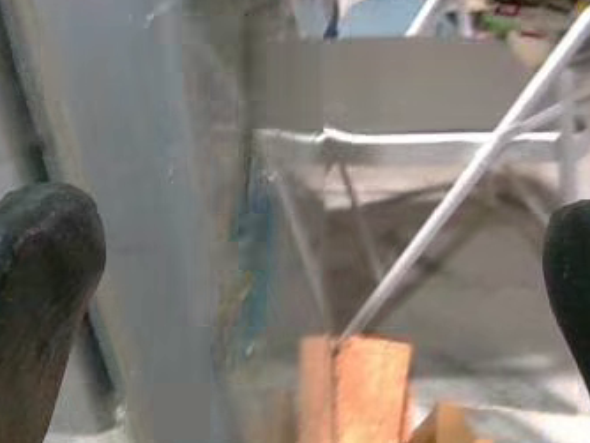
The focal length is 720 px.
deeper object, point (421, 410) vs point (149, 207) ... point (421, 410)
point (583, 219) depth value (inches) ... 3.7
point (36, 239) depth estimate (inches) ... 3.1
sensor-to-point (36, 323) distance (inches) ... 3.1
